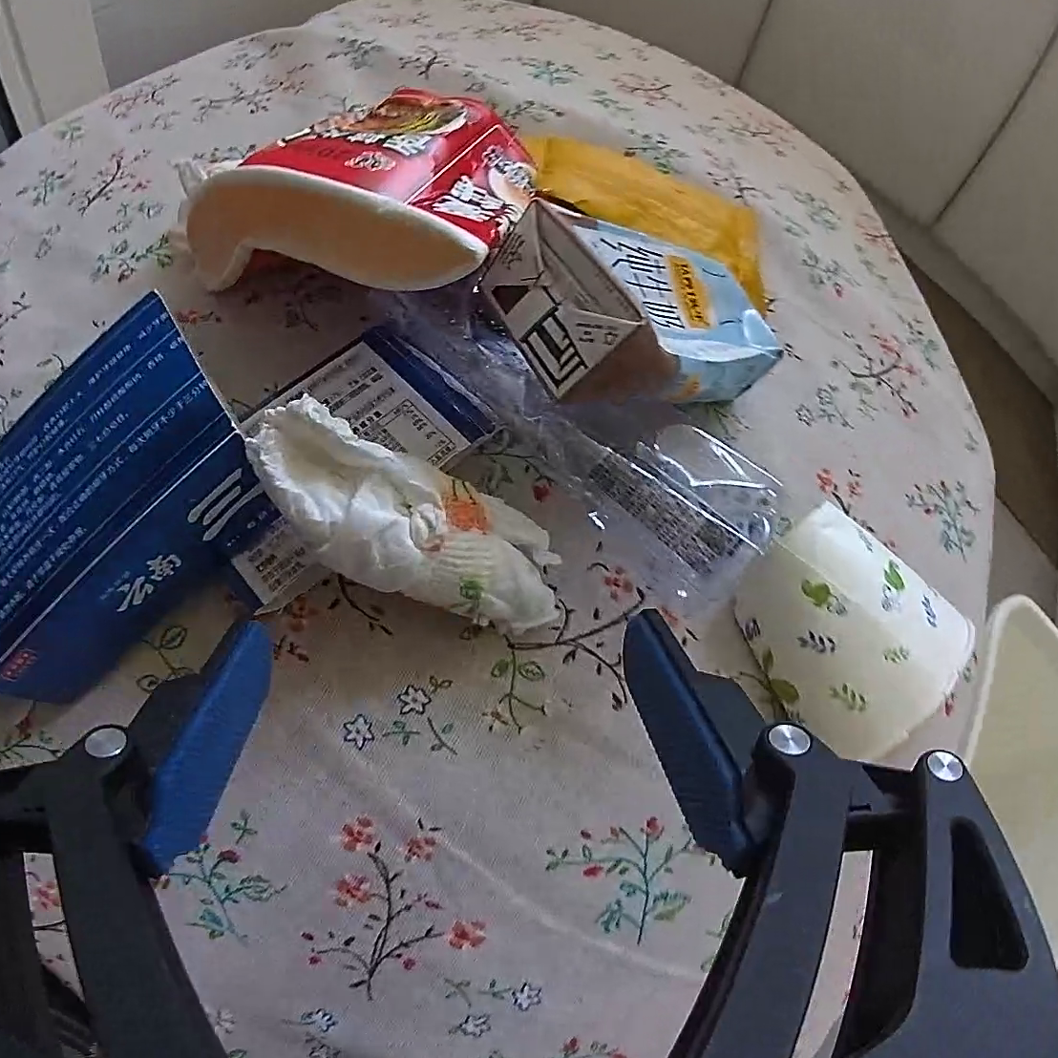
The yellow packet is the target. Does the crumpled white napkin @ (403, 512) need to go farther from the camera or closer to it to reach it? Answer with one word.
farther
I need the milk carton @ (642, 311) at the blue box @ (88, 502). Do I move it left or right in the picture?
left
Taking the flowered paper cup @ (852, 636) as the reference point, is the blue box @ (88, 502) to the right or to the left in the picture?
left
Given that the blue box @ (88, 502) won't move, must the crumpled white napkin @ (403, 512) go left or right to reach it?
left
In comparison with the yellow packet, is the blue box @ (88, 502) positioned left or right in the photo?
left
